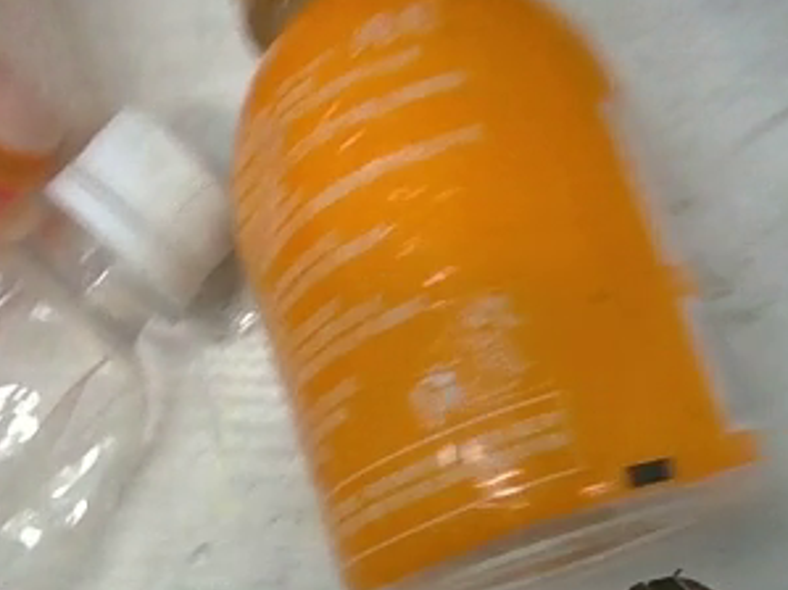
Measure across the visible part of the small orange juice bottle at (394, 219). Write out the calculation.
Real span ≈ 5.5 cm
Edge pixels: (248, 278), (617, 131)
Span in the image = √((617 − 248)² + (278 − 131)²) = 397 px
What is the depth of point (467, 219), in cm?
14.5
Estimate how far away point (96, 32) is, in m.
0.22
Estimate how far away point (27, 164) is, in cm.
18.9
